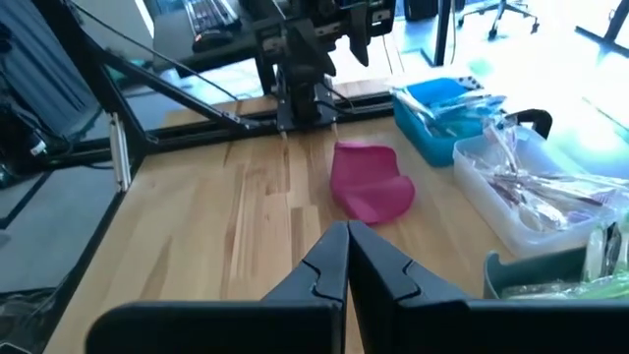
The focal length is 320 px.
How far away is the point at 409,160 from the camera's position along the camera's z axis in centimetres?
56.6

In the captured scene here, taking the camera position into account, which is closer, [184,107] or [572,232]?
[572,232]

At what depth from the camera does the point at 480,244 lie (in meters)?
0.424

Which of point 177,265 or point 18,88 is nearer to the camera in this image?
point 177,265

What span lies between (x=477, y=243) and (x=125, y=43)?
0.683m

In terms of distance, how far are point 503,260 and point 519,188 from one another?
0.095 meters

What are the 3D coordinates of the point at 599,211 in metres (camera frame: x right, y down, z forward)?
(0.306, 0.039, 0.348)

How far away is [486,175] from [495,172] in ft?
0.044

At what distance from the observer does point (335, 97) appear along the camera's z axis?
72.7cm

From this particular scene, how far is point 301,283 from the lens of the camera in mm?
63

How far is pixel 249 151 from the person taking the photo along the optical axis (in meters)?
0.645

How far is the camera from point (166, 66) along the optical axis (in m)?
0.885

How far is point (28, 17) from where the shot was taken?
2.254m

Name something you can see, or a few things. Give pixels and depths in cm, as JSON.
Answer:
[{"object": "magenta pouch", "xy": [369, 182], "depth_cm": 51.4}]

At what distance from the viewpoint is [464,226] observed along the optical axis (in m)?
0.447

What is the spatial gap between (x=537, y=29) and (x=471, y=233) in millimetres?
3411

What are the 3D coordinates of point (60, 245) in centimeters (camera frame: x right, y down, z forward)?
(-134.1, 35.2, 162.4)

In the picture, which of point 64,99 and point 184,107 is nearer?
point 184,107
